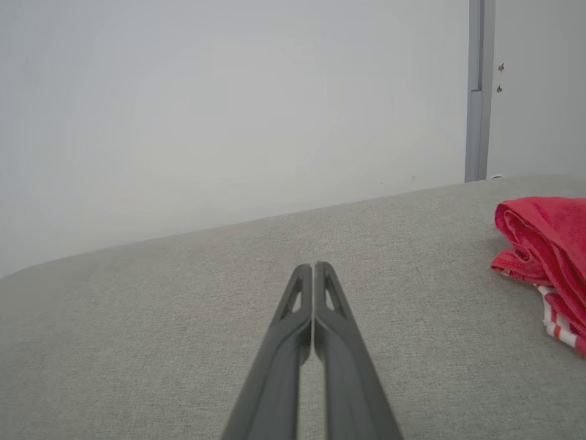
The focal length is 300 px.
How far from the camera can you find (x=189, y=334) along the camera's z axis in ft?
0.961

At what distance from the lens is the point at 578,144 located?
1.926 ft

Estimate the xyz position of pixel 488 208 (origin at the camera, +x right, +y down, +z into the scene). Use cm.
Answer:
(24.1, -1.4, 35.9)

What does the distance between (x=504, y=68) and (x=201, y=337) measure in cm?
65.2

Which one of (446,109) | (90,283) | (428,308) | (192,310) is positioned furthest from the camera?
(446,109)

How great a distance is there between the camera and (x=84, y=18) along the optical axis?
19.64 inches

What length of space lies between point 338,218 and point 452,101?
0.351 metres

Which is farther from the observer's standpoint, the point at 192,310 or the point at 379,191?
the point at 379,191

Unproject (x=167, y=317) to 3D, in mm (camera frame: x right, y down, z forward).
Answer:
(-132, 103, 322)

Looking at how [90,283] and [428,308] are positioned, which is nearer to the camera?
[428,308]

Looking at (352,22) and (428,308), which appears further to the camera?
(352,22)

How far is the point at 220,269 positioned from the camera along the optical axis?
14.75 inches

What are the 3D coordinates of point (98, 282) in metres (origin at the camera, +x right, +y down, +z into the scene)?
(-0.279, 0.089, 0.441)

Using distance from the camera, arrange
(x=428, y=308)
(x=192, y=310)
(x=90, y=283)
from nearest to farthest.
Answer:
1. (x=428, y=308)
2. (x=192, y=310)
3. (x=90, y=283)

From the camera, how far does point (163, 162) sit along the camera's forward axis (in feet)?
2.107

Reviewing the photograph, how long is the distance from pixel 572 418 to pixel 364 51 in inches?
21.70

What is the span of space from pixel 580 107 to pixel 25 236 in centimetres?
125.8

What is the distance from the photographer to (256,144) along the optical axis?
61.8cm

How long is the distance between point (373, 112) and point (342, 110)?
0.059 metres

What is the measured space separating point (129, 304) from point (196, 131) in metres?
0.371

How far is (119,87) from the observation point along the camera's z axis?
1.871ft

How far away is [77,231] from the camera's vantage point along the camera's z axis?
0.732m

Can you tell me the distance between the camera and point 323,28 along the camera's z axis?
51.0cm
